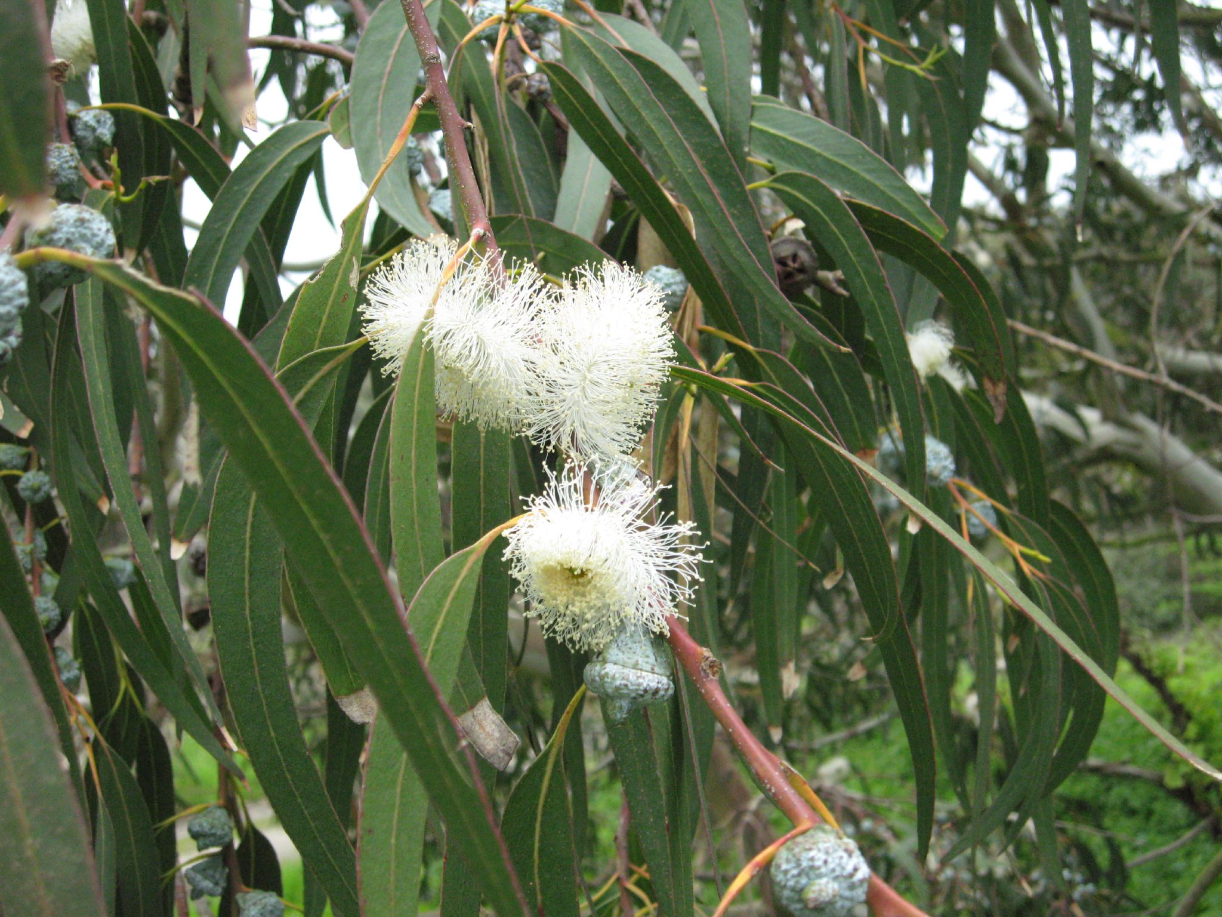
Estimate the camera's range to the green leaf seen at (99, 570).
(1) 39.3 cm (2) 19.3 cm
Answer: (1) 39.3 cm
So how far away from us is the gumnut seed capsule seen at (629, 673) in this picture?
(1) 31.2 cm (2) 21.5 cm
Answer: (1) 31.2 cm
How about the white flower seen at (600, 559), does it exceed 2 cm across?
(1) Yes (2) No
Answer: (1) Yes
